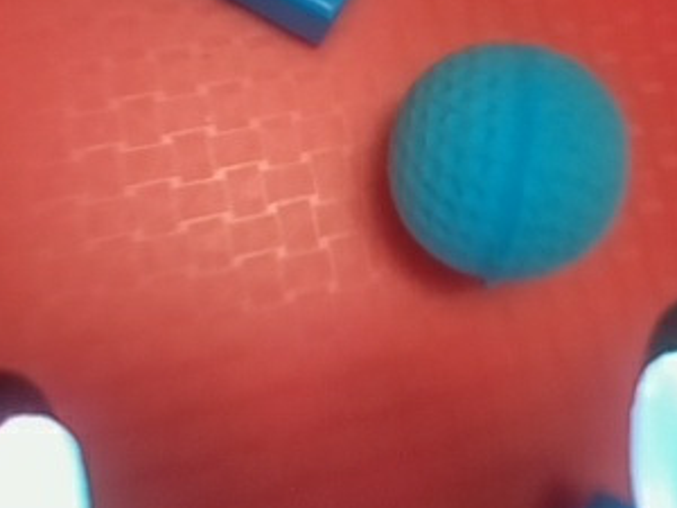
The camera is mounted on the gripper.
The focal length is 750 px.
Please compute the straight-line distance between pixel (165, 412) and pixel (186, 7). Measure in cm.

7.5

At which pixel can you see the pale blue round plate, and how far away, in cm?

not in frame

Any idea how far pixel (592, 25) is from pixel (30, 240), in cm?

12.1

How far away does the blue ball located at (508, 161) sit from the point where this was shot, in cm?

11.0

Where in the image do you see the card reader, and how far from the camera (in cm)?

not in the image

